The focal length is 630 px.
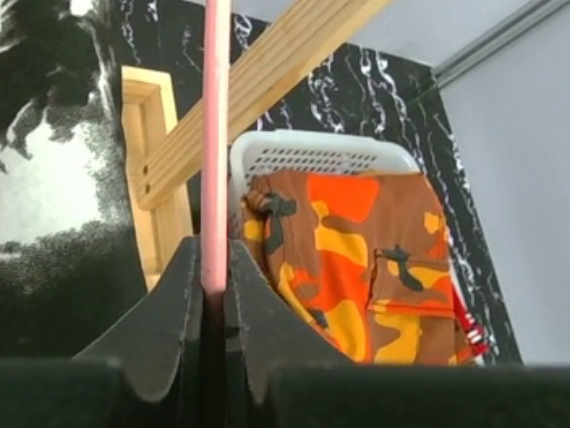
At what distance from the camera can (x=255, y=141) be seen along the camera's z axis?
627 millimetres

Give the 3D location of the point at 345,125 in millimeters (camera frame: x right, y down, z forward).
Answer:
(82, -123, 879)

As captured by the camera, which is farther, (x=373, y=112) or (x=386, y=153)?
(x=373, y=112)

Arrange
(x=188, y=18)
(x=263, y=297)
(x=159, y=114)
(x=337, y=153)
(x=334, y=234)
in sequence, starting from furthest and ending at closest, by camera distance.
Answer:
(x=188, y=18)
(x=337, y=153)
(x=159, y=114)
(x=334, y=234)
(x=263, y=297)

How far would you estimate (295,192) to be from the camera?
1.864ft

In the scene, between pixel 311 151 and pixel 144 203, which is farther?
pixel 311 151

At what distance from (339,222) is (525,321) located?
46.4cm

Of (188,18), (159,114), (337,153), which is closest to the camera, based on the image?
(159,114)

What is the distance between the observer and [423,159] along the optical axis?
0.952 meters

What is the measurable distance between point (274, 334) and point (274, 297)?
0.016m

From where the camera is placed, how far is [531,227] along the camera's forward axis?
36.98 inches

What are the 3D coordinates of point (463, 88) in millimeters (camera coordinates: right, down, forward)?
(288, -204, 1041)

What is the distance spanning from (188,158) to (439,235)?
302mm

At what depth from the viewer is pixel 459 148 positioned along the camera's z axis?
105.2 cm

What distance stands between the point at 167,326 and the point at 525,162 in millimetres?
939

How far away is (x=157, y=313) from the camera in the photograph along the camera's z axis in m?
0.101

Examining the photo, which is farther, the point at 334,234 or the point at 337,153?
the point at 337,153

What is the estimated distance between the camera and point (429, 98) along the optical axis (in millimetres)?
1024

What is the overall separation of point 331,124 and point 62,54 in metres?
0.684

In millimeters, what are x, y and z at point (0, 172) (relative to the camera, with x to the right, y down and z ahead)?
(-88, -13, 187)

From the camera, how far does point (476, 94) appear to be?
1.021 meters

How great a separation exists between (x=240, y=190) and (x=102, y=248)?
406mm

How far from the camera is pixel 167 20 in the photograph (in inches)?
29.95
